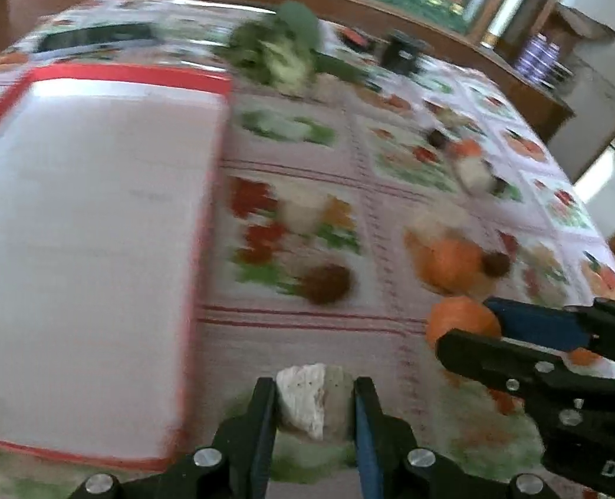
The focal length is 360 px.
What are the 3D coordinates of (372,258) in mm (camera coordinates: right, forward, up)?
(42, 234, -6)

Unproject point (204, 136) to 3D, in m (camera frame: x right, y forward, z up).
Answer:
(-0.079, 0.263, 0.088)

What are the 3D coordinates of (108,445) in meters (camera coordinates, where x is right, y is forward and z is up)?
(-0.086, 0.121, -0.081)

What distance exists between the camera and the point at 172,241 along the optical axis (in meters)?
0.196

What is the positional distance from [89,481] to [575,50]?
6.577ft

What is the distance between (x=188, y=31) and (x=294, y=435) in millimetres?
493

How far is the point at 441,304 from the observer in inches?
6.17

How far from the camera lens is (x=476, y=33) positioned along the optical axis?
1162 mm

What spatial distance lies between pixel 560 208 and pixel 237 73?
0.418 meters

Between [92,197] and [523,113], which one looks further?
[523,113]

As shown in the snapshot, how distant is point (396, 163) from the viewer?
0.319 metres

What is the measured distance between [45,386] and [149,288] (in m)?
0.074

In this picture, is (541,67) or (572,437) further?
(541,67)

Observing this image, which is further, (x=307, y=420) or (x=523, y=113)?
(x=523, y=113)

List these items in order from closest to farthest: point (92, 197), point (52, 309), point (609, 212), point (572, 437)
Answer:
point (572, 437) → point (52, 309) → point (92, 197) → point (609, 212)

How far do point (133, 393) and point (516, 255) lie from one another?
320 mm

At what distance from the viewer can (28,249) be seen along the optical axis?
163mm

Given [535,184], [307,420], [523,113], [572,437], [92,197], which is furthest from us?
[523,113]

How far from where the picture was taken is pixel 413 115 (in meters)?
0.408

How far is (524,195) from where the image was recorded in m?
0.374

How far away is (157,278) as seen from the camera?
0.587 ft

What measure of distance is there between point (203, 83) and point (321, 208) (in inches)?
6.59

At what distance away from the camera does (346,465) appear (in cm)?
14.7
